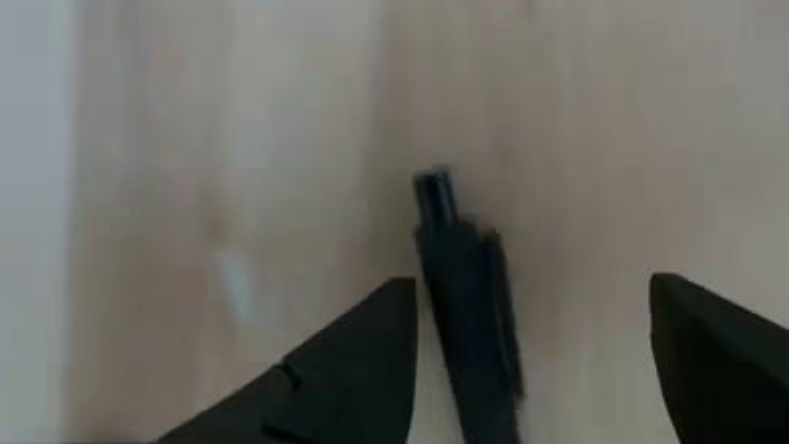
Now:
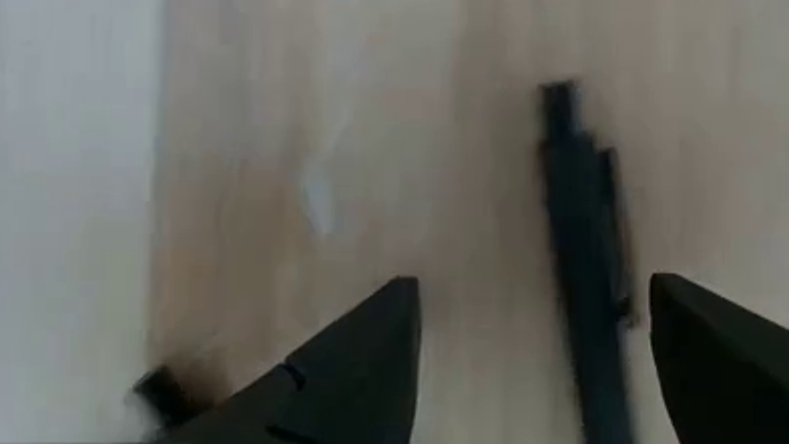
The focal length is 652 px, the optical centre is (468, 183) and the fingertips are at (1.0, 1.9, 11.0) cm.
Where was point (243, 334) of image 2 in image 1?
[163, 417]
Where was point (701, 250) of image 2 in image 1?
[586, 337]
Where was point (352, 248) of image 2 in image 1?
[268, 333]
